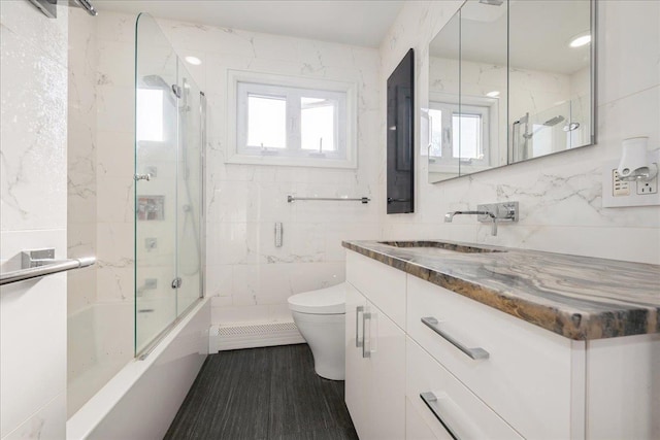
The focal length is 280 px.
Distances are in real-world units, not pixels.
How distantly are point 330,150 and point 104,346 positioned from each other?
2.09 metres

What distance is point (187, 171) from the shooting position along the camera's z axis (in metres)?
1.82

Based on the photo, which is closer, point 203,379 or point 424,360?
point 424,360

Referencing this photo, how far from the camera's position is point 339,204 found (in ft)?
7.63

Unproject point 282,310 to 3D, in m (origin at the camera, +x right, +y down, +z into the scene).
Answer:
(-0.38, 0.73, 2.22)

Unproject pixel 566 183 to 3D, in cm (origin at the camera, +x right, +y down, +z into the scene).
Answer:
(75, -11, 88)

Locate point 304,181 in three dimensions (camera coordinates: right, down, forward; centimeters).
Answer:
(-21, -31, 226)

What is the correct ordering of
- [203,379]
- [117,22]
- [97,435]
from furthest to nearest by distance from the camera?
1. [117,22]
2. [203,379]
3. [97,435]

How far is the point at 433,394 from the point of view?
1.96ft

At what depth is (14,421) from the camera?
551 millimetres

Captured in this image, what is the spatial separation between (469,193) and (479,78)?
52cm

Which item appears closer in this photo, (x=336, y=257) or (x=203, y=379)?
(x=203, y=379)

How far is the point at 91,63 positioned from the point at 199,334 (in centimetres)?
200

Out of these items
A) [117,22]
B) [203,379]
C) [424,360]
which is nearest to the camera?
[424,360]

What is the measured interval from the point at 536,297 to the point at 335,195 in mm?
1973

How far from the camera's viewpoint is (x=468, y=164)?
1358 mm

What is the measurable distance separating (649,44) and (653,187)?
35cm

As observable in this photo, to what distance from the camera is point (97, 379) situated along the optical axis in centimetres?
144

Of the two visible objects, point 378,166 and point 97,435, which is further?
point 378,166

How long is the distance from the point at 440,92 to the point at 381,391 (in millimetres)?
1493

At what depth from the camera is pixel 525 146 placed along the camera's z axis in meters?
1.04

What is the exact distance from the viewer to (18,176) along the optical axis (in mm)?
567

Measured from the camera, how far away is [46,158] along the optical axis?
2.09 feet
